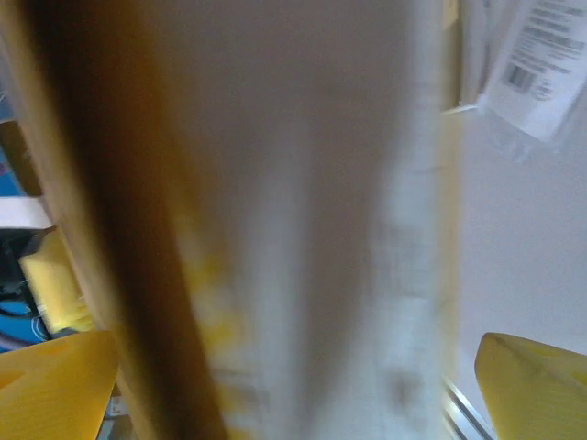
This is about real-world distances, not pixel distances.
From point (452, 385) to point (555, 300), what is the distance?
161mm

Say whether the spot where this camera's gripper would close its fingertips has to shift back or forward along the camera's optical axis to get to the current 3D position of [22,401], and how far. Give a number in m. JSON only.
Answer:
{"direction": "back", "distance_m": 0.030}

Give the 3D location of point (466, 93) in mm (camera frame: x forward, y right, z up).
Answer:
(324, 160, 113)

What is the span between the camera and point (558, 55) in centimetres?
23.3

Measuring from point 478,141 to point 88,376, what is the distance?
1.074ft

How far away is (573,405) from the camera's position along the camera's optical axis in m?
0.063

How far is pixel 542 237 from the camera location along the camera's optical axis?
10.03 inches

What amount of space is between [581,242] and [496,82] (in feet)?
0.457

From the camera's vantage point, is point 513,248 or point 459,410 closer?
point 513,248

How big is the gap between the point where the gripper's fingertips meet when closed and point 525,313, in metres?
0.255

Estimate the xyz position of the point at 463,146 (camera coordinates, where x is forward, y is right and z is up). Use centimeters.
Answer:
(33.1, 16.0, 6.7)

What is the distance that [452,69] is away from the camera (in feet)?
1.066

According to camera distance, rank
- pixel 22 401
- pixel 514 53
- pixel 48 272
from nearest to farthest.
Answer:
pixel 22 401 < pixel 48 272 < pixel 514 53

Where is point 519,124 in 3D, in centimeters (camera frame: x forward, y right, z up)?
(26.5, 17.1, 7.0)

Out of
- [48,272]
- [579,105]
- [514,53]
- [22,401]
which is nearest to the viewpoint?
[22,401]

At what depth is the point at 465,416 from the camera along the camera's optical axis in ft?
1.122

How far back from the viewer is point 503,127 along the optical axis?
11.03 inches

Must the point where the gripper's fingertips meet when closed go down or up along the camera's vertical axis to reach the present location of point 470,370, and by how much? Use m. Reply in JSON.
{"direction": "down", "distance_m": 0.109}

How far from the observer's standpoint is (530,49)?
0.824 ft

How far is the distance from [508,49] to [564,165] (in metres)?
0.101

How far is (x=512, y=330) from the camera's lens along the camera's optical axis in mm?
286

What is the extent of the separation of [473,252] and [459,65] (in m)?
0.170

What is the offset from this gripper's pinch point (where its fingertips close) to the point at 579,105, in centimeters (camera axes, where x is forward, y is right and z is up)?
(13.1, 18.1, 10.5)

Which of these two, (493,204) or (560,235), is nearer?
(560,235)

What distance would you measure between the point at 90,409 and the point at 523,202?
0.971 ft

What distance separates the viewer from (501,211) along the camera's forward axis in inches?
11.45
